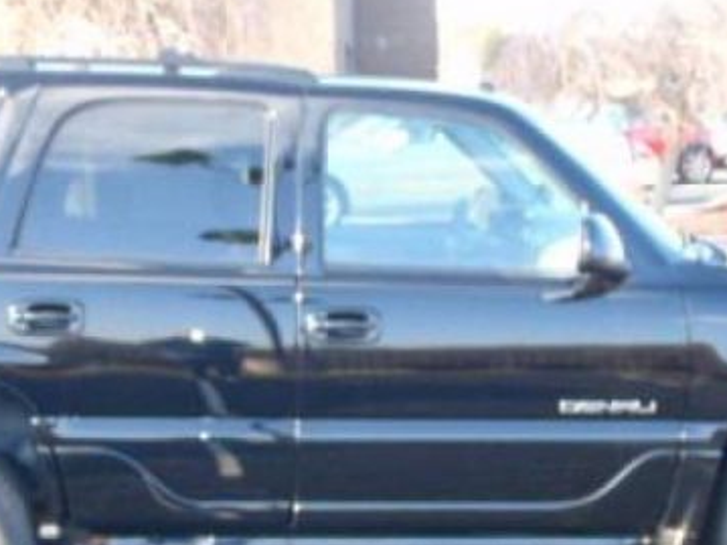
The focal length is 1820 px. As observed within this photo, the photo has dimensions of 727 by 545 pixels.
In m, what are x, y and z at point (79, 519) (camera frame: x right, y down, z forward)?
(-0.90, 0.79, 5.76)

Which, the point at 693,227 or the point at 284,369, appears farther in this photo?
the point at 693,227

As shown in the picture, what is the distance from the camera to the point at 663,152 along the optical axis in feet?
66.9

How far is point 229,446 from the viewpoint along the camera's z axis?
5.66 m

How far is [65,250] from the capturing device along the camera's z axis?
568 cm

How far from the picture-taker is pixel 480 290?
18.7ft

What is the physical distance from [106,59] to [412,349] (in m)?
1.46

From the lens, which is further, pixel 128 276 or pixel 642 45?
pixel 642 45

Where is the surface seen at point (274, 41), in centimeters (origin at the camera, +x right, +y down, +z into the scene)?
(-93, -240, 1919)

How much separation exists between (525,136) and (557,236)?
0.34 meters

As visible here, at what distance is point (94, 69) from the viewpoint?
232 inches

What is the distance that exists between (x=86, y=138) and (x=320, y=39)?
41.1 metres

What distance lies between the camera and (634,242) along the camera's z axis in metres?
5.83

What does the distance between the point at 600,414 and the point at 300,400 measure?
95cm

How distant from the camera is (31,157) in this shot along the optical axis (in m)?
5.75

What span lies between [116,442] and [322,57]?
4044 cm

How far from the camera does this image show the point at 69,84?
19.2 feet

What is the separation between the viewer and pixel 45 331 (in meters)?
5.59

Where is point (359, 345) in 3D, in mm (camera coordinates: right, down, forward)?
(-13, 226, 5638)

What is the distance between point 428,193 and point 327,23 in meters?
42.5

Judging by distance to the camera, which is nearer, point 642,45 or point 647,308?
point 647,308
